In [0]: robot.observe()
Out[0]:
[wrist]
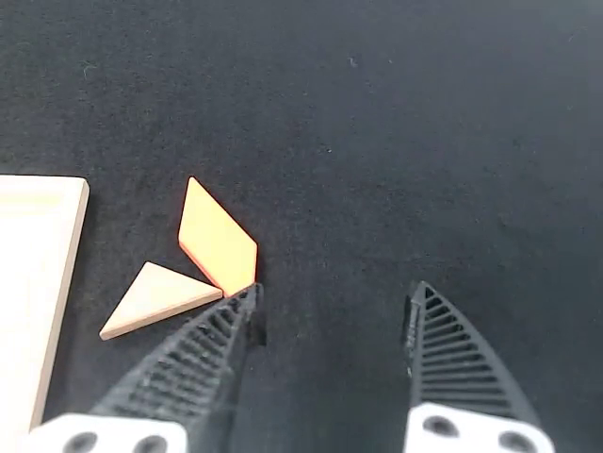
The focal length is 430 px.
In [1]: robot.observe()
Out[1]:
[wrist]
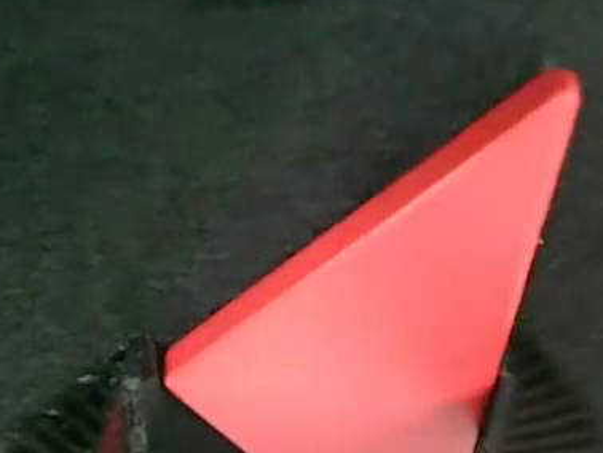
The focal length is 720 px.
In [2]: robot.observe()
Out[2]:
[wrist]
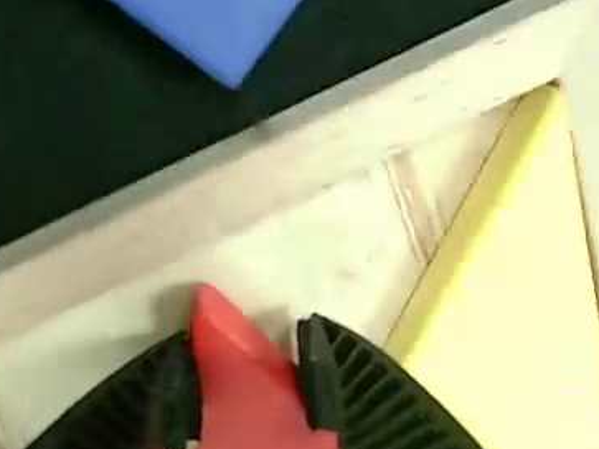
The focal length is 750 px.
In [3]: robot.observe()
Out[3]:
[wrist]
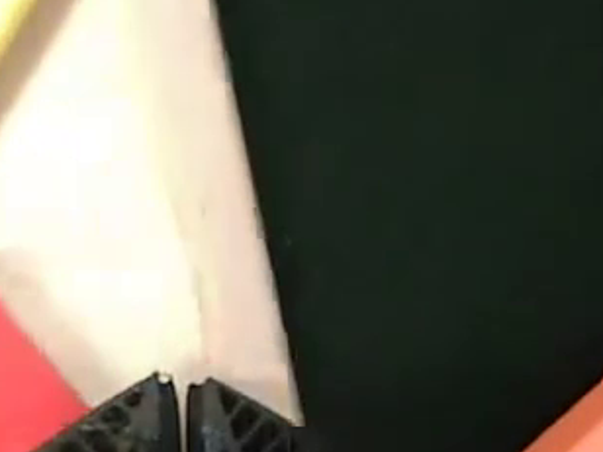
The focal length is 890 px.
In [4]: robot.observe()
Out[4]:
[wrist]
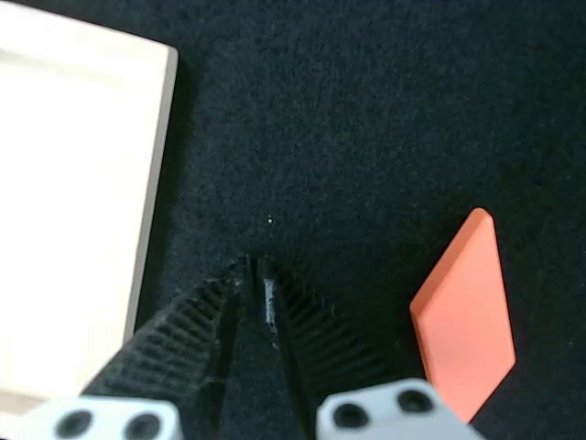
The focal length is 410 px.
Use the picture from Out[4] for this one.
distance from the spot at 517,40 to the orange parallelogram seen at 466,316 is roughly 2.9 in
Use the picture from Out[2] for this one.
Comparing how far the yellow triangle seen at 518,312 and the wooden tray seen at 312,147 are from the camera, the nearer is the wooden tray.
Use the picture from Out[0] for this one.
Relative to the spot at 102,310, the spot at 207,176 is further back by 1.4 in.
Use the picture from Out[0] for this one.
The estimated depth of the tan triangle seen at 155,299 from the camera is 6.6 in.
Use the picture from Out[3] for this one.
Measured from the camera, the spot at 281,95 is 4.7 in away.
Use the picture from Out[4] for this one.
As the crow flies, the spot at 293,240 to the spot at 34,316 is 3.2 in.
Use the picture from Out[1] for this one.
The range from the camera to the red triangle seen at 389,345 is 4.0 in.
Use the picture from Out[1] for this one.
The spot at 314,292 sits 3.8 in from the camera.
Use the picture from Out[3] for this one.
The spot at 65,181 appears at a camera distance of 4.6 in.
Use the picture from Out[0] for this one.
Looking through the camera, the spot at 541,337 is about 7.2 in away.
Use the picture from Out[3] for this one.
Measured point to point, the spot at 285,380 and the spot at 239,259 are 0.7 in apart.
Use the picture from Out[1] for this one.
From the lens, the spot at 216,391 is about 4.1 in away.
